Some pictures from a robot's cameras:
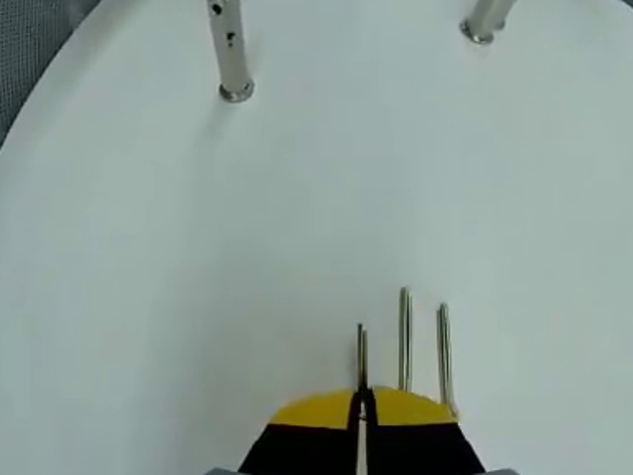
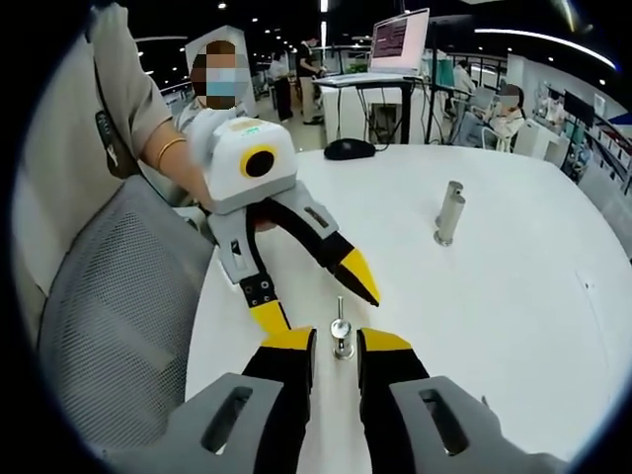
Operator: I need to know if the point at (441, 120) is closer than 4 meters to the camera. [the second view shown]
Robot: Yep
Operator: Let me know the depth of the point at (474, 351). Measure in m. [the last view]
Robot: 0.141
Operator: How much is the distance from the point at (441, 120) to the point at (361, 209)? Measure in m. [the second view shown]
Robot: 2.072
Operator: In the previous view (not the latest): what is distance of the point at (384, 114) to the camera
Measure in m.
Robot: 0.170
